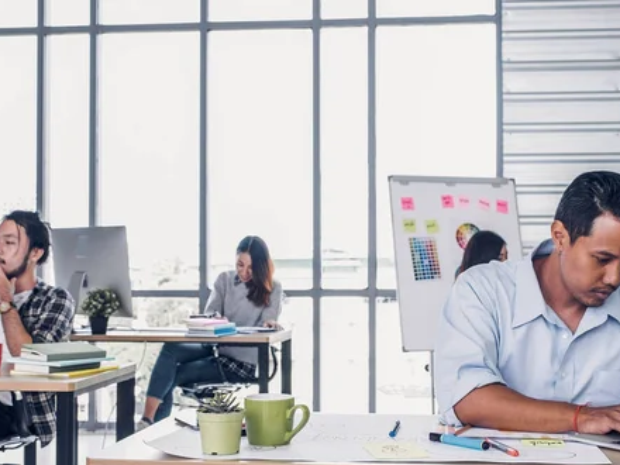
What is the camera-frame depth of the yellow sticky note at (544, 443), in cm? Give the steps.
Edge pixels: (521, 442), (564, 442)
True span parallel to the image plane: about 7.8 cm
Span in pixels = 564 - 521 = 43 px
Focal length: about 940 px
Depth = focal length * true span / span in pixels = 940 * 7.8 / 43 = 170.5 cm
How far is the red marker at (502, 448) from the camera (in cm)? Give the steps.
Edge pixels: (485, 439), (519, 455)
True span parallel to the image plane: about 6.5 cm
Span in pixels = sqrt((519 - 485)^2 + (455 - 439)^2) = 38 px
Depth = focal length * true span / span in pixels = 940 * 6.5 / 38 = 160.8 cm
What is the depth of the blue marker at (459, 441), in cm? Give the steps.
Edge pixels: (428, 436), (490, 446)
True span parallel to the image plane: about 10.9 cm
Span in pixels = sqrt((490 - 428)^2 + (446 - 436)^2) = 63 px
Depth = focal length * true span / span in pixels = 940 * 10.9 / 63 = 162.6 cm
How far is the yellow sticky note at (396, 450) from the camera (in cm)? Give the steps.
Edge pixels: (366, 450), (426, 450)
True span parallel to the image plane: about 10.3 cm
Span in pixels = 426 - 366 = 60 px
Depth = focal length * true span / span in pixels = 940 * 10.3 / 60 = 161.4 cm
